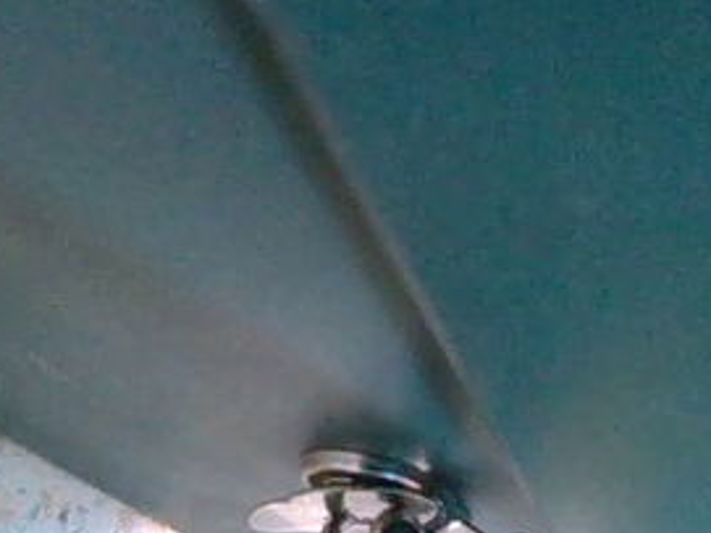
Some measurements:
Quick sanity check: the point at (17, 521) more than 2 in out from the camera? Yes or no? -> Yes
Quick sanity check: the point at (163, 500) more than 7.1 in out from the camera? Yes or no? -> No
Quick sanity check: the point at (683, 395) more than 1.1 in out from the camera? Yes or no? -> Yes
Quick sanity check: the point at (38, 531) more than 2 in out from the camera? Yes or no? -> Yes
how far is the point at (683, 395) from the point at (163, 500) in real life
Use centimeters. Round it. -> 7 cm
